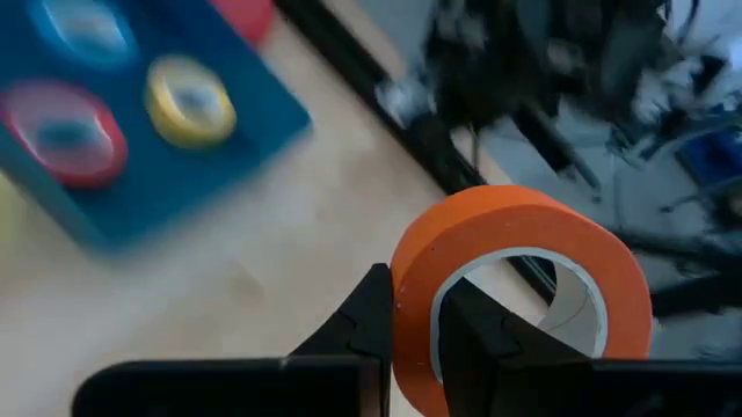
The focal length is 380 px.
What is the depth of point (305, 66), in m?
0.461
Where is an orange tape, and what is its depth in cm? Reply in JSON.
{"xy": [495, 218], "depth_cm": 8.2}
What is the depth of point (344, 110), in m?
0.467
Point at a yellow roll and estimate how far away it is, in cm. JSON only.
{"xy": [189, 104], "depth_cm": 30.3}
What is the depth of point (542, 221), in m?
0.083
